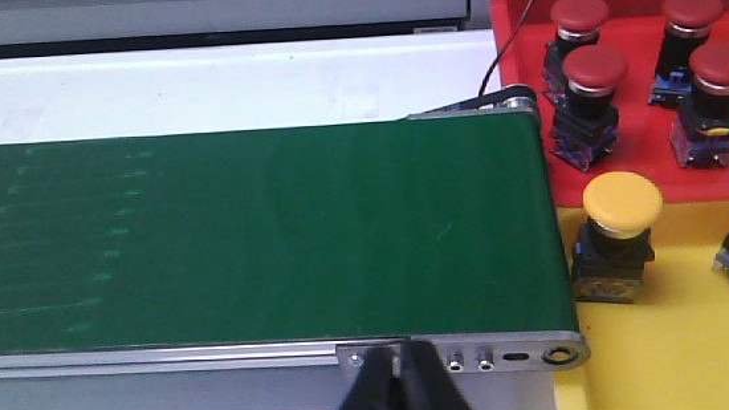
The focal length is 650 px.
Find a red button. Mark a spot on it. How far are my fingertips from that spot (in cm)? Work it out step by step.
Where the fingertips would meet: at (412, 396), depth ~ 11.7 cm
Red button: at (581, 12), depth ~ 43.2 cm
Ahead = object depth - fingertip depth = 43.2 - 11.7 = 31.5 cm
Right of the fingertips ~ 11.9 cm
Down from the fingertips ~ -16.6 cm
Straight-line distance = sqrt(ahead**2 + right**2 + down**2) = sqrt(31.5**2 + 11.9**2 + (-16.6)**2) = 37.5 cm
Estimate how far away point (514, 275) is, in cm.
31.1
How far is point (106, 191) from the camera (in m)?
0.372
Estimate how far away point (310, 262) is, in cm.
32.8
